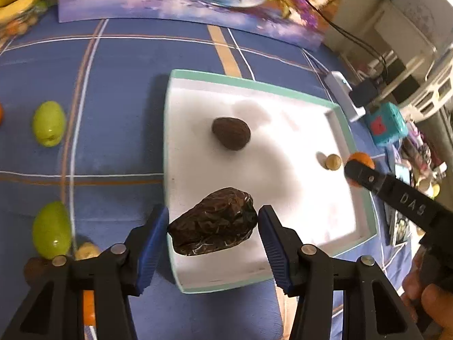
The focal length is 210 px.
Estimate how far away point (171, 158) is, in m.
0.21
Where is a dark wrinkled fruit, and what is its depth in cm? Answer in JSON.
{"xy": [223, 220], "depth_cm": 10.1}
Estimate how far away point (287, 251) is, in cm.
7.2
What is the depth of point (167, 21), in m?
0.32
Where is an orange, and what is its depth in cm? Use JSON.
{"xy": [361, 157], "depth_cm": 16.5}
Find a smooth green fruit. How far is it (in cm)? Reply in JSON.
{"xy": [49, 118], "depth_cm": 15.9}
